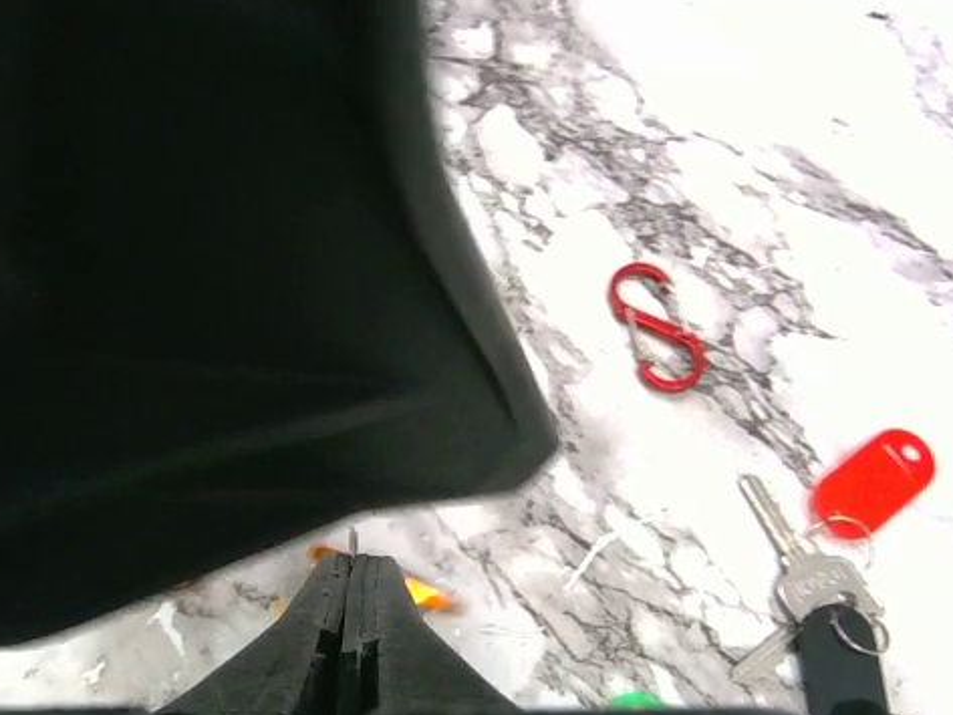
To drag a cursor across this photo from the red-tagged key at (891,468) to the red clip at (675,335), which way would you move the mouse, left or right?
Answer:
left
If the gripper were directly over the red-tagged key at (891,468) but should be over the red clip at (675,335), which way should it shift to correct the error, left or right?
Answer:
left
